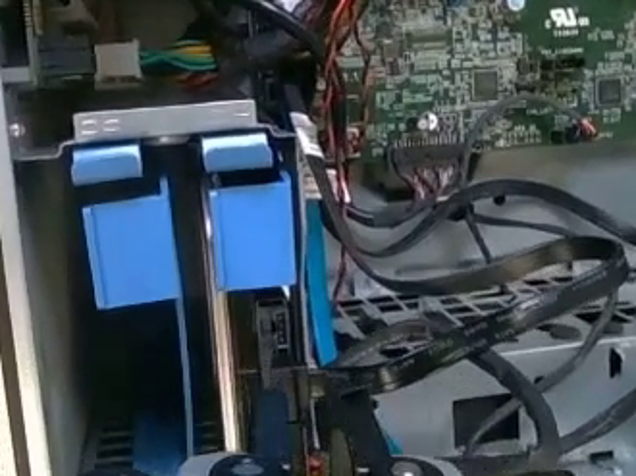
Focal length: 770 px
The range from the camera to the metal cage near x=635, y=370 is 28.3 centimeters.
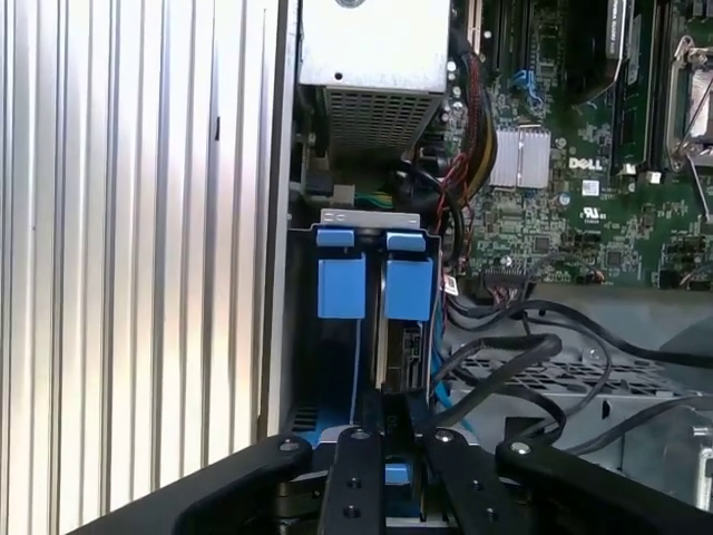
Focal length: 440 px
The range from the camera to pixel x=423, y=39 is 18.3 centimeters.
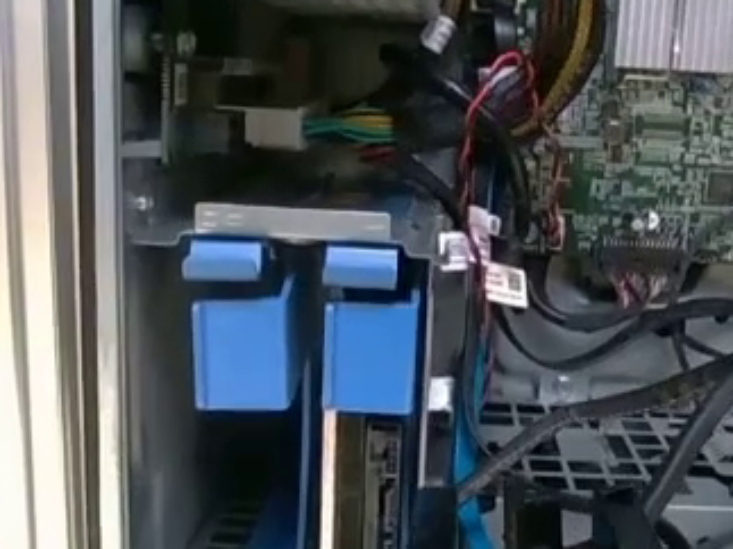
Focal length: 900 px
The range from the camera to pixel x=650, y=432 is 32.5 centimeters.
